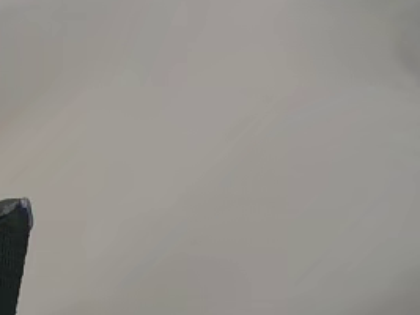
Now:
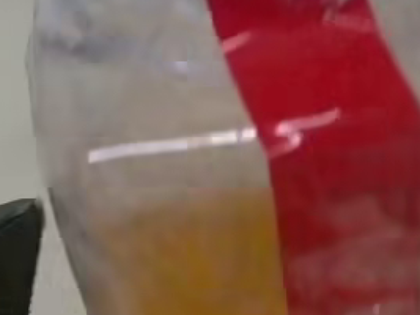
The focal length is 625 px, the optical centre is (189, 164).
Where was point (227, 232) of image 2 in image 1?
out of view
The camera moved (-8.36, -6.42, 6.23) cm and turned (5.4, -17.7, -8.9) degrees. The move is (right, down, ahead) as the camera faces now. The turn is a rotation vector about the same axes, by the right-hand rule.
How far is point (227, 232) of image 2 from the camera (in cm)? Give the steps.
Match in image 1: out of view, so can't triangulate
Depth ≈ 6.6 cm
